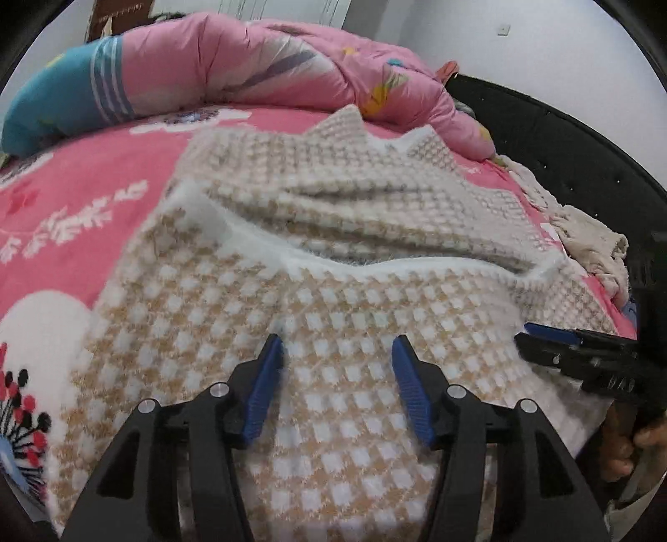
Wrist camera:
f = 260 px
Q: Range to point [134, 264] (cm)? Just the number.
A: 8.9
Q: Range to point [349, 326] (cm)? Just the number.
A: 11.7
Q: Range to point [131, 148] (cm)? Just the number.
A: 24.6
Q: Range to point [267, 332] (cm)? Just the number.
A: 10.9
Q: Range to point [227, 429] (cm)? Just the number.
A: 5.9
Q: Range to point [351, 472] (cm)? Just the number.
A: 7.2
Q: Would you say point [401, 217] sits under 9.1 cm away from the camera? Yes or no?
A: no
